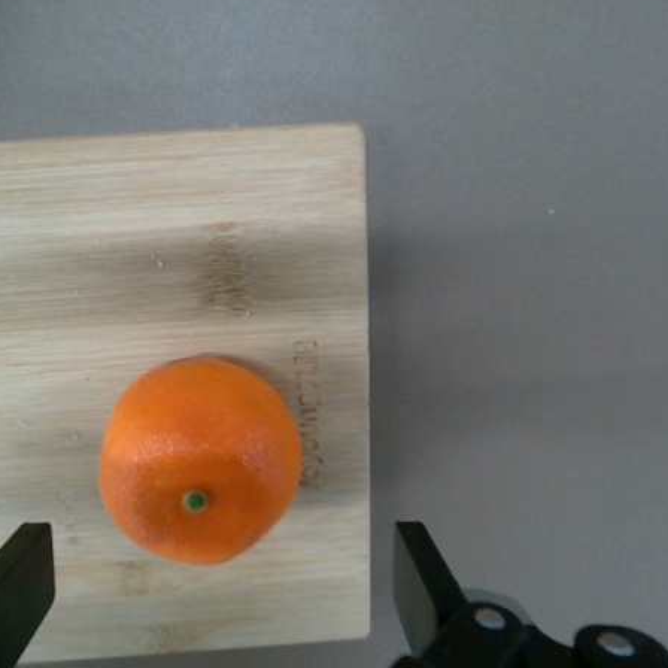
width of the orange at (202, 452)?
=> I'd estimate 7.1 centimeters.
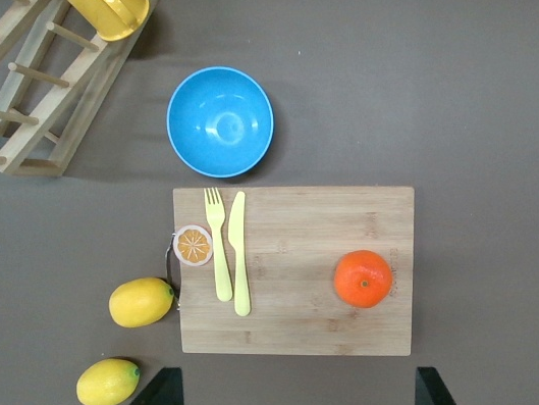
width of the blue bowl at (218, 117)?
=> I'd estimate 13.1 centimeters.
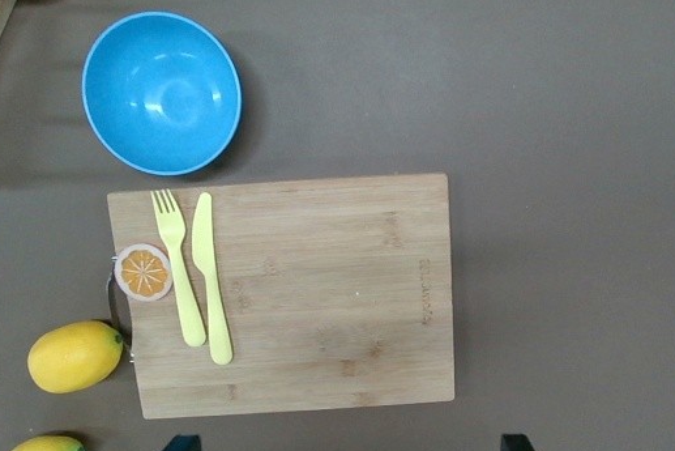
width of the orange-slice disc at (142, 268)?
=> I'd estimate 5.4 centimeters.
